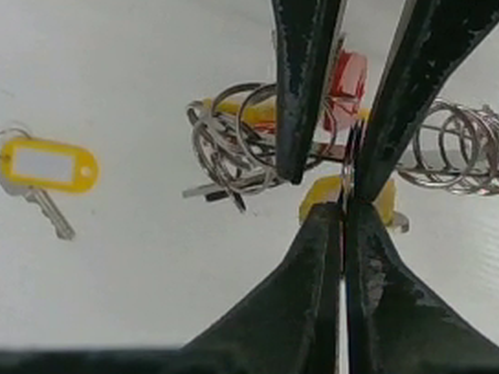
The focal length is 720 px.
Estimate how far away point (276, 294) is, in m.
0.095
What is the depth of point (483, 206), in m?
0.330
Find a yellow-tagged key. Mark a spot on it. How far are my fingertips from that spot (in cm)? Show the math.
Where the fingertips would meet: pixel (343, 214), depth ≈ 14.9 cm
Yellow-tagged key: pixel (32, 160), depth ≈ 34.5 cm
Ahead = object depth - fingertip depth = 34.5 - 14.9 = 19.6 cm
Right of the fingertips ≈ -15.3 cm
Down from the fingertips ≈ 0.0 cm
Straight-line distance = √(ahead² + right² + down²) = √(19.6² + (-15.3)² + 0.0²) = 24.9 cm
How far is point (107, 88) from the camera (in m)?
0.340
